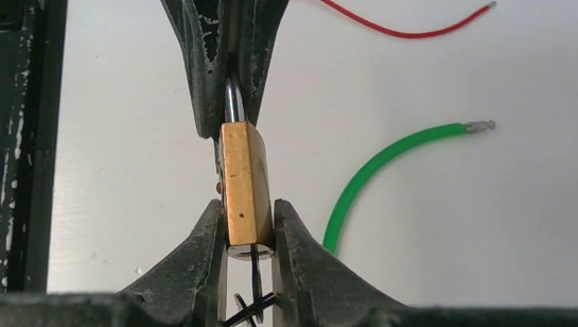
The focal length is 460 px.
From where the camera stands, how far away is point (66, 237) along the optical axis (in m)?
0.358

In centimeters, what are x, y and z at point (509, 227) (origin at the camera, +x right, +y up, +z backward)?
(19.4, -5.7, -41.7)

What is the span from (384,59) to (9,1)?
0.380 m

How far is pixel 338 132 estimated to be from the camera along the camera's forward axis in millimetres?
433

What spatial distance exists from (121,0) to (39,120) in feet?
0.501

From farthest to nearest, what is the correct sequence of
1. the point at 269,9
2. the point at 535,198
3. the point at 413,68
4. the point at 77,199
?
1. the point at 413,68
2. the point at 535,198
3. the point at 77,199
4. the point at 269,9

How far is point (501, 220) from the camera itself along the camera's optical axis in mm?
419

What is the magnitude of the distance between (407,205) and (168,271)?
34.9 centimetres

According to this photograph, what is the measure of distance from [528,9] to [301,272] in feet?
1.820

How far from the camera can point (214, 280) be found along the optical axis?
0.085m

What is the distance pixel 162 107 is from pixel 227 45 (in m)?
0.319

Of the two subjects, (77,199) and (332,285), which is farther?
(77,199)

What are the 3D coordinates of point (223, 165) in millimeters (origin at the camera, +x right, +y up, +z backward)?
(-16, 0, -112)

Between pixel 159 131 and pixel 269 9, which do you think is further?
pixel 159 131

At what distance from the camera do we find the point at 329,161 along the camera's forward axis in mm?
419

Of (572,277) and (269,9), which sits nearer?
(269,9)

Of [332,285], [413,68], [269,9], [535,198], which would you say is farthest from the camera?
[413,68]

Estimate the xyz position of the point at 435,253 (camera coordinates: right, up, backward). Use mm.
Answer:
(123, -76, -398)

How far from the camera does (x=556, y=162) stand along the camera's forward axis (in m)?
0.451

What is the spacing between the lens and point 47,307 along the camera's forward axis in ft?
0.108

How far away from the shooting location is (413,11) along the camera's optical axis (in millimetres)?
509

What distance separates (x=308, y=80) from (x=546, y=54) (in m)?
0.266

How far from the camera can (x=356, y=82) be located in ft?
1.510
